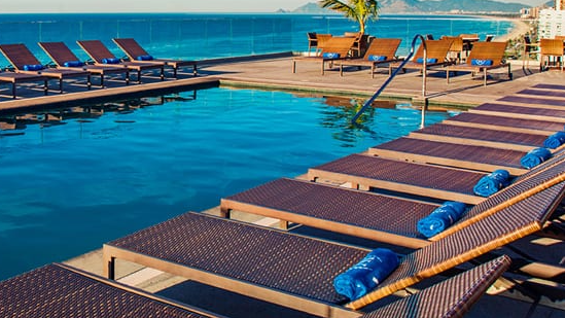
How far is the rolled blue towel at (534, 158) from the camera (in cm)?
453.9
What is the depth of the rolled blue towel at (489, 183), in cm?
396.4
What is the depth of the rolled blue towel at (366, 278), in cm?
261.3
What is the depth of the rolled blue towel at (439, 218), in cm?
325.9
